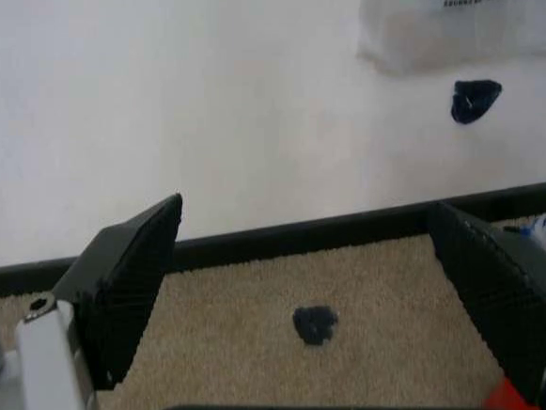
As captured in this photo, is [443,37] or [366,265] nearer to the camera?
[443,37]

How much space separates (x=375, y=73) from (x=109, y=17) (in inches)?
11.84

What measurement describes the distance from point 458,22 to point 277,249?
12.97 inches

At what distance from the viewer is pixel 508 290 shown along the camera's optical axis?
0.267ft

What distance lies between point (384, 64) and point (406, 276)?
249mm

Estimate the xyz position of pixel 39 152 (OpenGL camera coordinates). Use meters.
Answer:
(-0.300, 0.050, -0.394)

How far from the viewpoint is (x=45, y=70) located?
0.342 meters

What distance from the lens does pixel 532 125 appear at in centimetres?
41.9

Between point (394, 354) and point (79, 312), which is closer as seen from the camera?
point (79, 312)

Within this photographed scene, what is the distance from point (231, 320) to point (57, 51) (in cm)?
33.1

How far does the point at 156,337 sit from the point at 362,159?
355 millimetres

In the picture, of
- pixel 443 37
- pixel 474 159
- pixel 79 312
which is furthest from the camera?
pixel 474 159

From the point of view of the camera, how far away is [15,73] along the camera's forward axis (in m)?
0.342

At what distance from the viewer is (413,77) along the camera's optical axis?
0.372 metres

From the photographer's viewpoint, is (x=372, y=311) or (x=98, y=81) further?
(x=372, y=311)

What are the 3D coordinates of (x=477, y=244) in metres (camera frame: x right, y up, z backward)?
(0.064, -0.009, -0.093)

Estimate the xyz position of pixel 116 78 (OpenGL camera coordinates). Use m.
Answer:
(-0.180, 0.109, -0.351)

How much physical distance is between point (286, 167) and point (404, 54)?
0.181 metres

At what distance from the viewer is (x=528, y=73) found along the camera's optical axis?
0.380 meters

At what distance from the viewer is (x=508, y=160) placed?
17.63 inches

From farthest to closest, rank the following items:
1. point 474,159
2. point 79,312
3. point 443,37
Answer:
point 474,159 → point 443,37 → point 79,312

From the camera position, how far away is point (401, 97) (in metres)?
0.385

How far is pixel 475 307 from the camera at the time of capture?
9.5 centimetres
